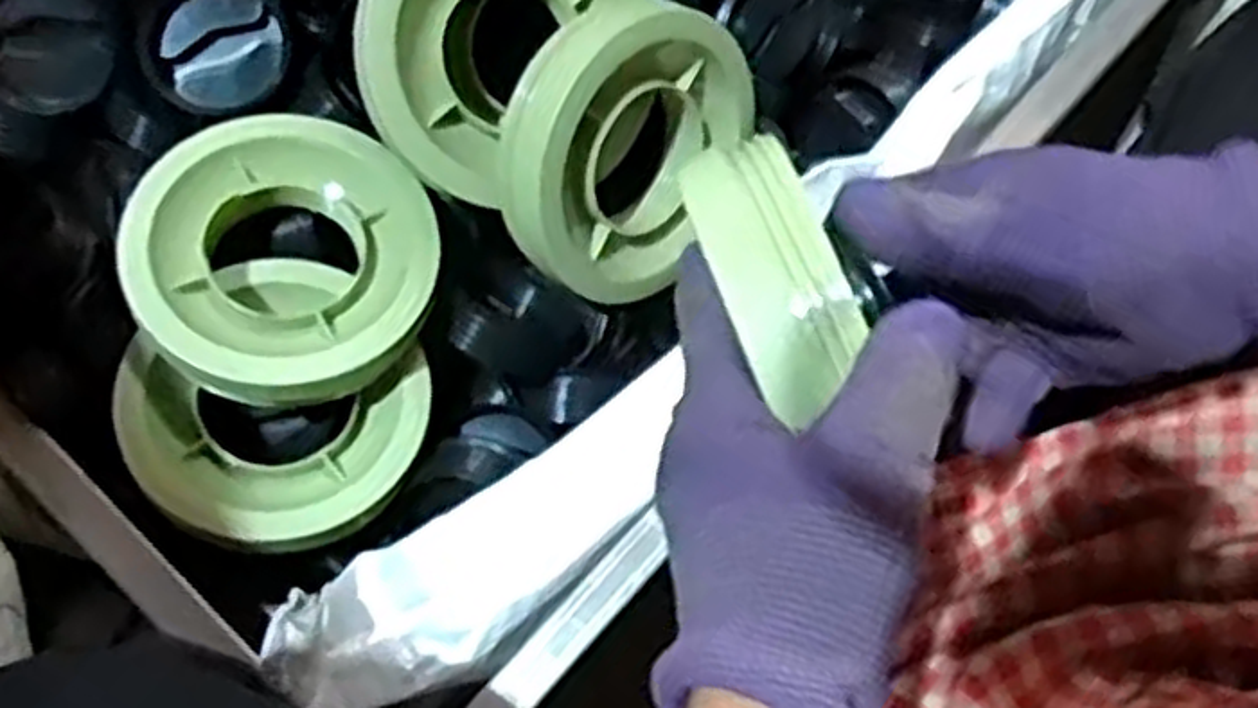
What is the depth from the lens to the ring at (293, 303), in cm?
51.4
